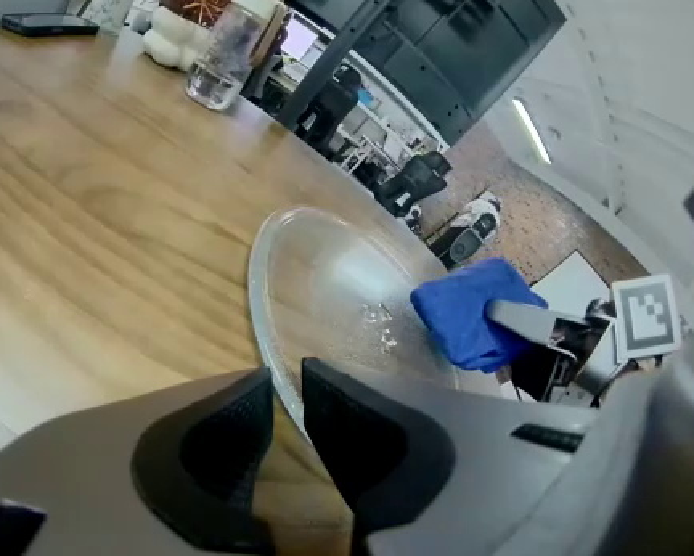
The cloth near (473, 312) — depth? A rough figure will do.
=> Approx. 27 cm.
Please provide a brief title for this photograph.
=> Robotic Grippers at a Wooden Table
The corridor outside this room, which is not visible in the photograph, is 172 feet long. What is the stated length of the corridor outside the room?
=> 172 feet
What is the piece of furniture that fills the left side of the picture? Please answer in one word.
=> Table
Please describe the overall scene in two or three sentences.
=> A tilted wrist-camera view shows a wooden table bearing a clear, round dish or lid, with dark gripper fingers in the foreground. At the right, a second gripper holds a blue cloth beside a square black-and-white marker. Office chairs, desks and a brick-patterned surface are visible in the background.
